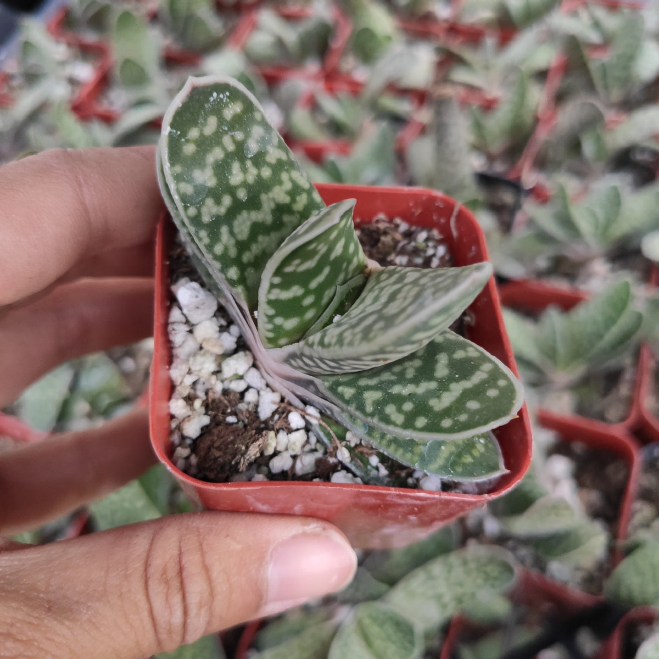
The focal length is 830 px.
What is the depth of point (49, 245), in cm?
15.9
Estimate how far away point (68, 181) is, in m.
0.163
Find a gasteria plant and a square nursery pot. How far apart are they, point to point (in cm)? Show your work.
Gasteria plant: at (329, 294), depth ≈ 13.9 cm
Square nursery pot: at (358, 501), depth ≈ 14.3 cm
Difference in the image plane ≈ 3.6 cm
Depth difference = 14.3 - 13.9 = 0.4 cm
Straight-line distance = √(difference in the image plane² + depth difference²) = √(3.6² + 0.4²) = 3.6 cm
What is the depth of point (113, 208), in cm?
17.0
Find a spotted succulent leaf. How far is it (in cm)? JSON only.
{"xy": [231, 179], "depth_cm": 13.5}
